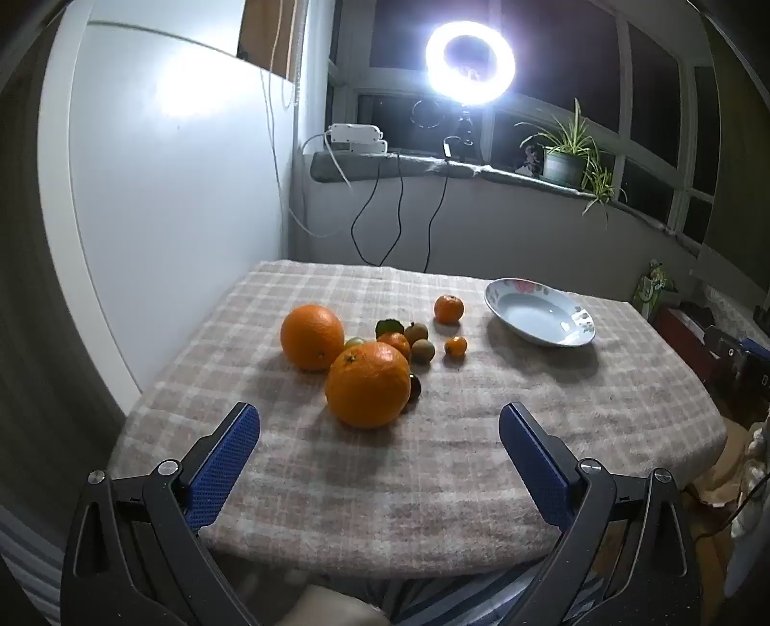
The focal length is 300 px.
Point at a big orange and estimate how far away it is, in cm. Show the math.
Position in the image: (367, 381)
Edge pixels: (325, 385), (410, 385)
Span in the image = 410 − 325 = 85 px
Actual span ≈ 6.8 cm
Depth = focal length × actual span / span in the image = 300 × 6.8 / 85 = 24.0 cm
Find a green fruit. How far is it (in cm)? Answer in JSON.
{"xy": [418, 331], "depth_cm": 33.1}
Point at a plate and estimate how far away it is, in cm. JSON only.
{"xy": [541, 314], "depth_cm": 41.5}
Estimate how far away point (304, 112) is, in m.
0.64
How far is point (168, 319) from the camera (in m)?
0.30
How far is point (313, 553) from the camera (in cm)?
14.6
